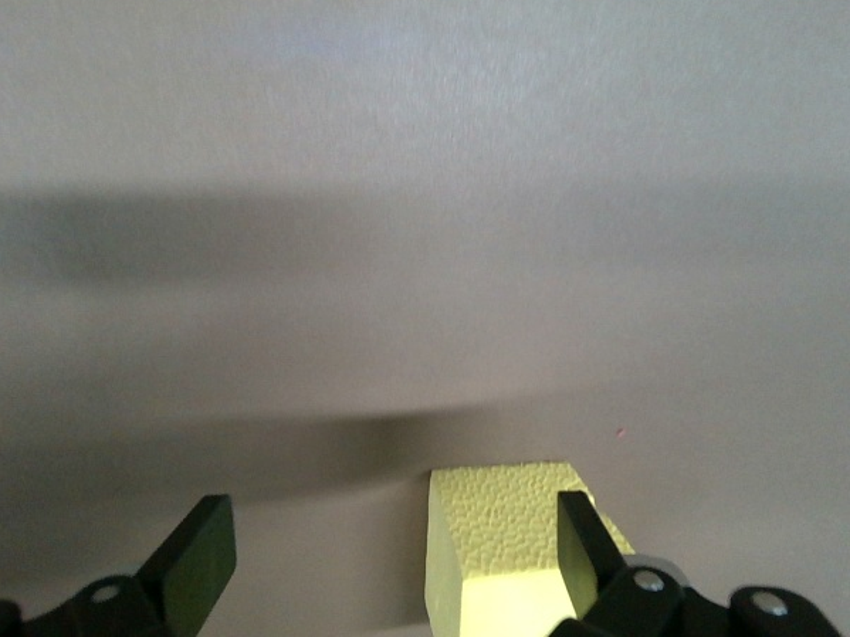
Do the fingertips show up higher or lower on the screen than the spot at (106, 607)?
higher

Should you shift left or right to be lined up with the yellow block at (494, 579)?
right

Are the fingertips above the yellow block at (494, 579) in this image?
yes

